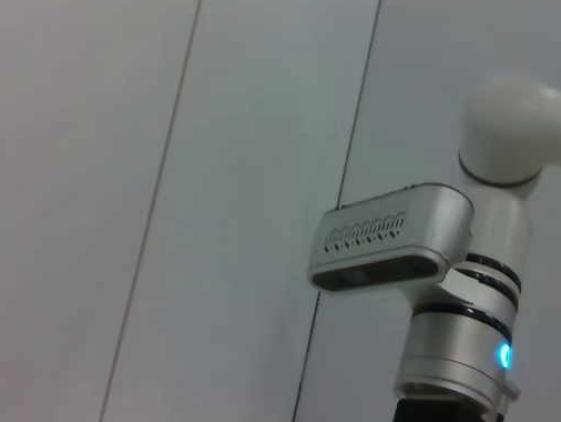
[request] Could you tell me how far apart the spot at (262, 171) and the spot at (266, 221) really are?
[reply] 6.3 centimetres
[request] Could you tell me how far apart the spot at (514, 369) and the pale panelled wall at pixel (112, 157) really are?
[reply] 55.6 centimetres
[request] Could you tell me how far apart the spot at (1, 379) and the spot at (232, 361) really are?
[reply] 30.9 centimetres
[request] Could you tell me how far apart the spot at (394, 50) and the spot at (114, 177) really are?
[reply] 54.7 centimetres
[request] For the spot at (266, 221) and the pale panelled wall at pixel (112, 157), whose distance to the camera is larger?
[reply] the spot at (266, 221)
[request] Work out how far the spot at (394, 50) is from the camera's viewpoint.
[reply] 98.1 centimetres
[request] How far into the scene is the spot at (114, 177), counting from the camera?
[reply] 57.5 centimetres
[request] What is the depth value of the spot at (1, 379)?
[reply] 50.5 centimetres
